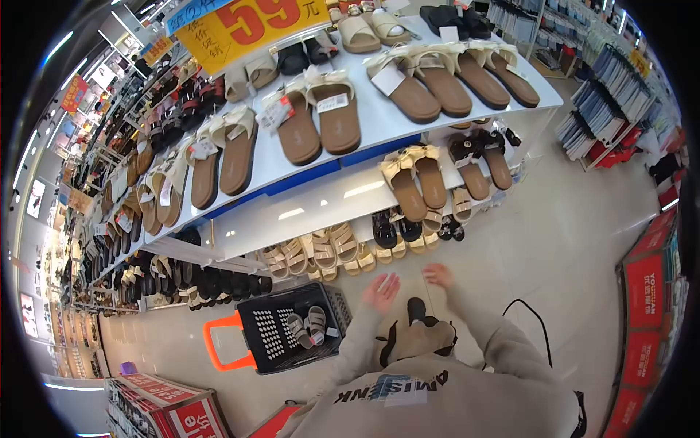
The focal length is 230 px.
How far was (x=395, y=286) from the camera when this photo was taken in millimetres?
570

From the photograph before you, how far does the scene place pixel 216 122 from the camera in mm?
390

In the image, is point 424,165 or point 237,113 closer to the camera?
point 237,113

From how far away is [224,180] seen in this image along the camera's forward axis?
378mm

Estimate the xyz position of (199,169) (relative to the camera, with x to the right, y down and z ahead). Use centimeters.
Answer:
(-35.9, -12.3, 42.0)

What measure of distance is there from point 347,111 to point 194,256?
77.1 cm

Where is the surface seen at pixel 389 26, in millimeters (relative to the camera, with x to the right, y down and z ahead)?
(91, -510, 414)

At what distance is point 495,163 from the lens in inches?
24.14

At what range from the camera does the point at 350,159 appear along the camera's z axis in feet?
2.349

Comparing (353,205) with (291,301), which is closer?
(353,205)

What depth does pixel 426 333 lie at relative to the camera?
0.526m

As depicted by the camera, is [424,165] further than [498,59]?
Yes

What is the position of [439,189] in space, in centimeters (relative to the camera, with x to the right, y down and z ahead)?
(25.2, -10.1, 63.7)

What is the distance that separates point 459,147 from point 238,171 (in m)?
0.613

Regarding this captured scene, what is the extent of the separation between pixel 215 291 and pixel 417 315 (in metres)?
1.217

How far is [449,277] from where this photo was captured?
22.07 inches

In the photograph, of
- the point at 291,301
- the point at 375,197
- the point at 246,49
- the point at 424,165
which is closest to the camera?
the point at 246,49

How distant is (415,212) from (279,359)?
1.023 meters

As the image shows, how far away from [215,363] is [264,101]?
971mm

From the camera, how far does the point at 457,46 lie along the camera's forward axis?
0.330 meters

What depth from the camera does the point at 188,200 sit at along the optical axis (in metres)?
0.437

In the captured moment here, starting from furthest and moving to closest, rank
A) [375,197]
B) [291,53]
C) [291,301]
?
[291,301] → [375,197] → [291,53]

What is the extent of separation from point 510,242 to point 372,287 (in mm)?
1340
